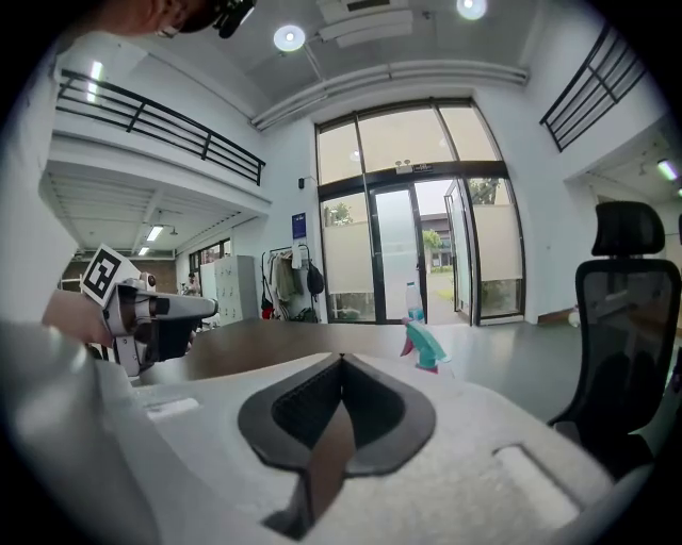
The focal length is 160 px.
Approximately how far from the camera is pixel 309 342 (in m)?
0.655

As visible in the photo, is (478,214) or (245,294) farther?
(245,294)

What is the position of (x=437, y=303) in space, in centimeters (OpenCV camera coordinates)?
(171.6, 56.4, 269.1)

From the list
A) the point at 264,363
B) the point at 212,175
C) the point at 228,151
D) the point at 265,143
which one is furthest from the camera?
the point at 265,143

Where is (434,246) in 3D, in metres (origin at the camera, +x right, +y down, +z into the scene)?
(1.619, -0.480, 2.650)

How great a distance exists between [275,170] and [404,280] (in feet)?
11.070

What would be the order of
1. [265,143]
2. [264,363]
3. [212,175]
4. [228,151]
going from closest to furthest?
[264,363] → [212,175] → [228,151] → [265,143]

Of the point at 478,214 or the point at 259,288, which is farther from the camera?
the point at 259,288

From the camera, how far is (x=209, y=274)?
4.153 metres

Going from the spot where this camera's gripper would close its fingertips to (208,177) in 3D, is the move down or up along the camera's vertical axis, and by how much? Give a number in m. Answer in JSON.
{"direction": "up", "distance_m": 1.463}

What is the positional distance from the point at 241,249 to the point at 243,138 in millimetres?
2477

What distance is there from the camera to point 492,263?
6.647ft

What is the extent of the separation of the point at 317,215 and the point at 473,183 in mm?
2806

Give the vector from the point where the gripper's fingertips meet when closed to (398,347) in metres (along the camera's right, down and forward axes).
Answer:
(0.207, 0.222, 0.442)

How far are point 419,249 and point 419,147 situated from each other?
1894 mm

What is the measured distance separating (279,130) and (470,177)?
4.098m

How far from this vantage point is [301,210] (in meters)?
2.764

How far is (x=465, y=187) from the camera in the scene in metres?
2.065

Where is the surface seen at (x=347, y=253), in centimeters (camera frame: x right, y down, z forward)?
(7.4, -34.4, 284.8)

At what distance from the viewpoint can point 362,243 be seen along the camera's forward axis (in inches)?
108.49

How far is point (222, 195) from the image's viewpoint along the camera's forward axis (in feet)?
6.579

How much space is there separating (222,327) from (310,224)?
2224 mm

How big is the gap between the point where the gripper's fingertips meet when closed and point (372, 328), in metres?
0.701

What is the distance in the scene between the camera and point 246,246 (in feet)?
10.699

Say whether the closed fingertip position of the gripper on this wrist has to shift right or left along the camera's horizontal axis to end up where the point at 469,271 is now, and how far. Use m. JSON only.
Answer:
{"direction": "right", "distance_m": 1.986}

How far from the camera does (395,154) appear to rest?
2451mm

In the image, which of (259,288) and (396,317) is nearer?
(396,317)
